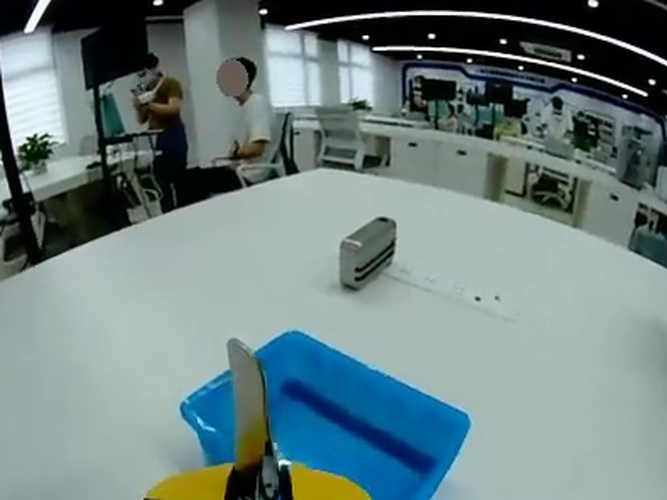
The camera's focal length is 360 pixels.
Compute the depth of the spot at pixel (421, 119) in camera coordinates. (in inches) Approx. 194 in.
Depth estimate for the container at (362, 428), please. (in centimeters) Approx. 26 cm.
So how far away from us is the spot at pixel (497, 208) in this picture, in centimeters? Approx. 87 cm.
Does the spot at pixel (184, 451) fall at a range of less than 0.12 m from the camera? No.
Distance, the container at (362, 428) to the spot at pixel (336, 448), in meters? Approx. 0.03 m.
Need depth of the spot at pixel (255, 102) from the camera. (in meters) Approx. 1.91 m.
